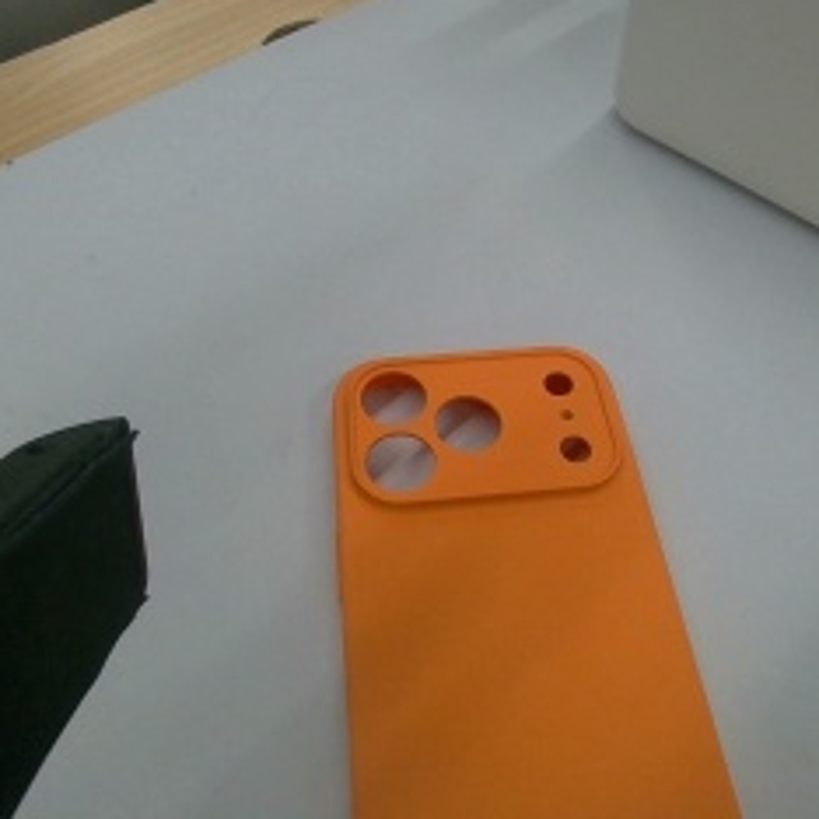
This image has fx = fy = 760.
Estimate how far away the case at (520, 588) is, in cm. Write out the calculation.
Real size ≈ 7.6 cm
Edge pixels: (339, 599), (671, 580)
Size in pixels = √((671 - 339)² + (599 - 580)²) = 333 px
Distance = focal length · real size / size in pixels = 760 · 7.6 / 333 = 17.3 cm
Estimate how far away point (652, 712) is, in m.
0.158
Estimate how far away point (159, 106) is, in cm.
28.7
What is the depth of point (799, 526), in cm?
19.3
